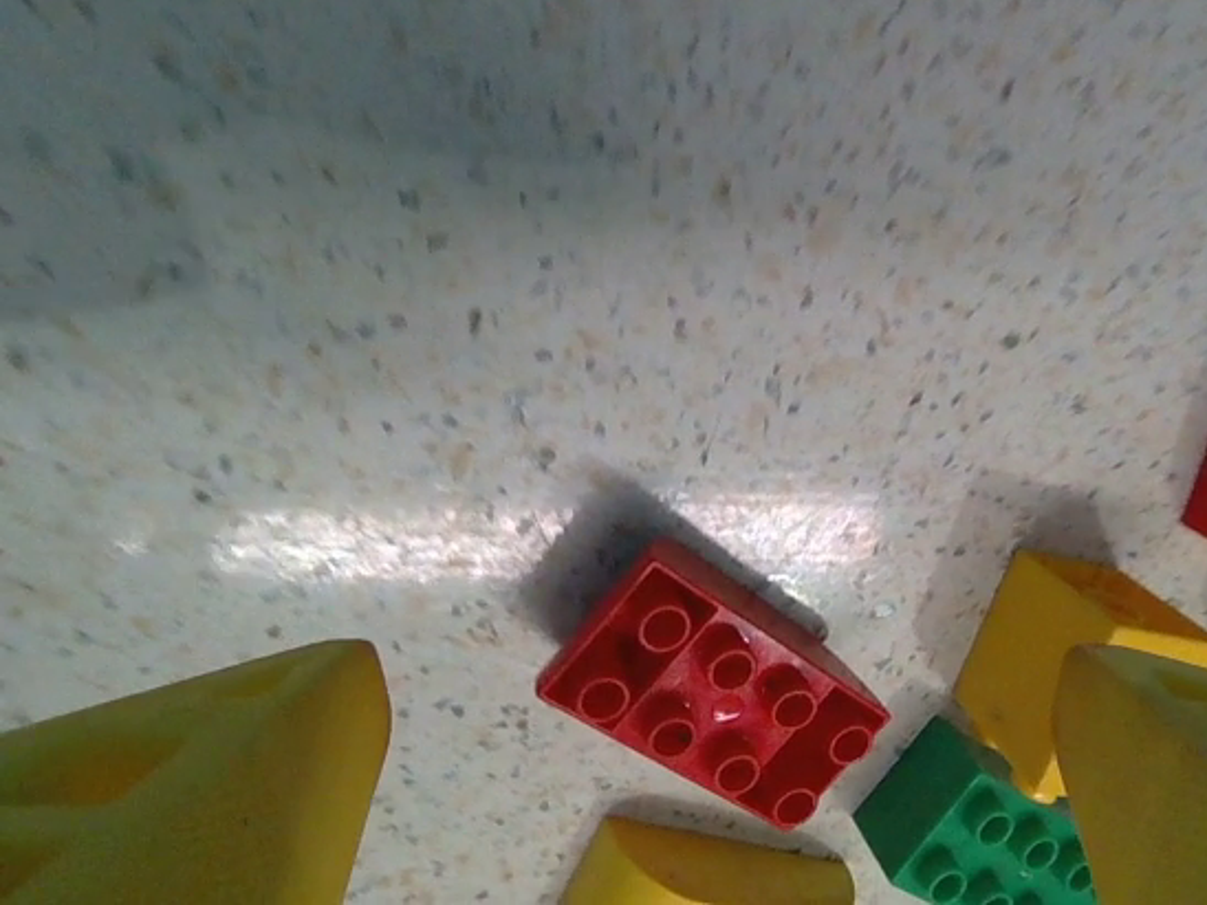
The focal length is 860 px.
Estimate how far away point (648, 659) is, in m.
0.149
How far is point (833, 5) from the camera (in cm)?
14.3
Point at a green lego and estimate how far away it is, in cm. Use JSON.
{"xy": [952, 833], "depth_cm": 18.2}
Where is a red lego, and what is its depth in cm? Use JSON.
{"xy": [697, 674], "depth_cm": 15.2}
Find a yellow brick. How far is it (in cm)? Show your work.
Pixel: (1053, 602)
Opposite edges: (974, 727), (1145, 588)
Size in the image = sqrt((1145 - 974)^2 + (727 - 588)^2) = 220 px
True size: about 4.7 cm
Depth = focal length * true size / size in the image = 860 * 4.7 / 220 = 18.4 cm
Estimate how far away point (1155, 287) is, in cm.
17.8
